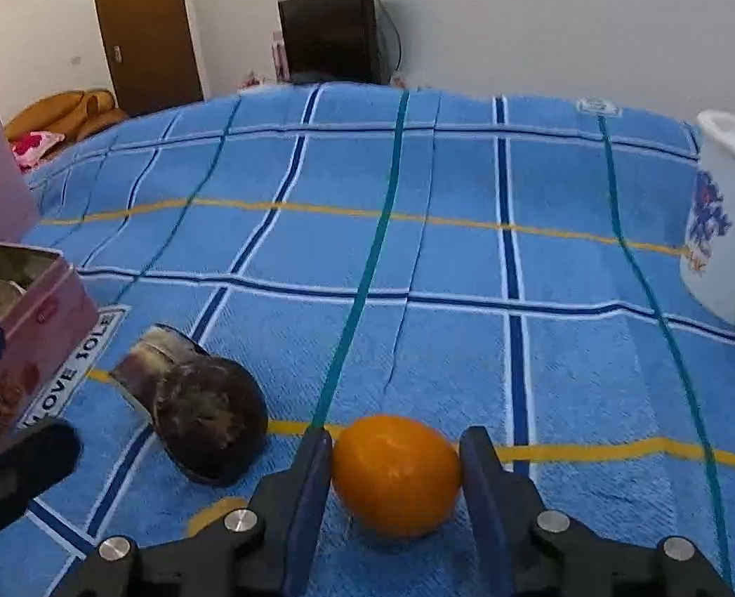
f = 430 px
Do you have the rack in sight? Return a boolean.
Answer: false
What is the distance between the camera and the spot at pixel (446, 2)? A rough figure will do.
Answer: Around 125 cm.
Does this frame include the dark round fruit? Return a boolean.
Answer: true
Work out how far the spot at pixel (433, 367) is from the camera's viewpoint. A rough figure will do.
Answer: Roughly 17 cm.
